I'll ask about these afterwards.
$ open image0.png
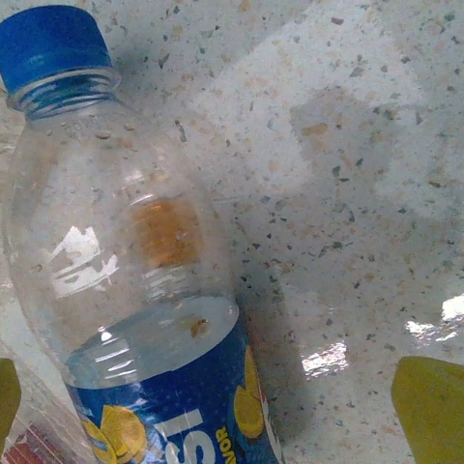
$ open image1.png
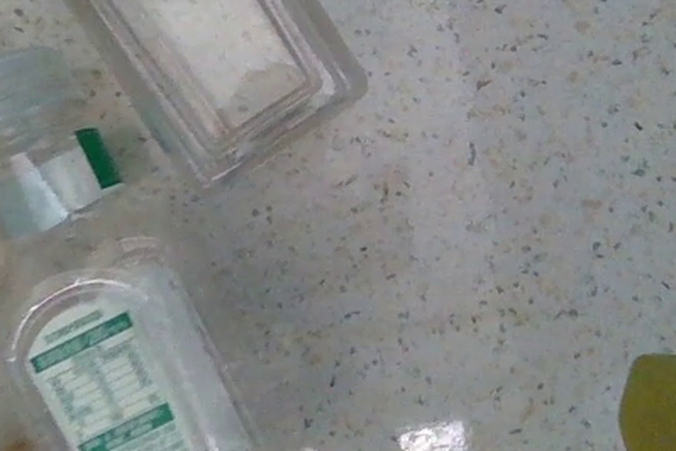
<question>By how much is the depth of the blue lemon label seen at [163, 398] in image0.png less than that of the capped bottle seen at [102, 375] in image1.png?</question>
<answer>77 mm</answer>
